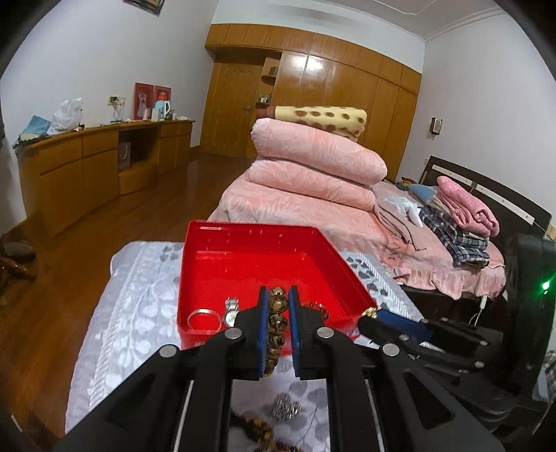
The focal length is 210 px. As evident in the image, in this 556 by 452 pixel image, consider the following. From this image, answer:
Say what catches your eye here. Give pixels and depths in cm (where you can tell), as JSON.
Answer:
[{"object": "silver trinket", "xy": [287, 410], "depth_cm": 16.9}, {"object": "red box", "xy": [257, 243], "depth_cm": 40.9}, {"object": "wooden sideboard", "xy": [87, 163]}, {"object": "brown wooden bead bracelet", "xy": [277, 325]}]

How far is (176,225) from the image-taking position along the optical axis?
4.401 ft

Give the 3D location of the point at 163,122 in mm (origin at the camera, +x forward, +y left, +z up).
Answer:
(1656, 1126, 1123)

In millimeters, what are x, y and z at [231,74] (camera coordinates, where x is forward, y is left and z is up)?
(2901, 827, 2855)

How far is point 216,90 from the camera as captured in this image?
3.071 metres

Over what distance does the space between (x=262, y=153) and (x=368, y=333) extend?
0.923 meters

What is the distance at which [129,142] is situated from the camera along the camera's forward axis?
1356mm

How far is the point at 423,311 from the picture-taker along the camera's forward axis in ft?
2.917

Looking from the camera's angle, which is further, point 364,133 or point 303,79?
point 364,133

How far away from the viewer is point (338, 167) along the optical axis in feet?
2.877

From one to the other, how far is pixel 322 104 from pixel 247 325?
3.388 meters

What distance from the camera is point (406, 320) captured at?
0.148 metres

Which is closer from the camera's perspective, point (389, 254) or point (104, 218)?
point (389, 254)

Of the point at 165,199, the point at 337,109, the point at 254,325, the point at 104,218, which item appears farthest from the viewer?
the point at 165,199

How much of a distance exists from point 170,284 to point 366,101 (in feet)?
11.538

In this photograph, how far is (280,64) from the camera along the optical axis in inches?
95.88

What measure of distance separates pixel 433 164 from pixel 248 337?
299.0 centimetres

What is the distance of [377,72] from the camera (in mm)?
2326
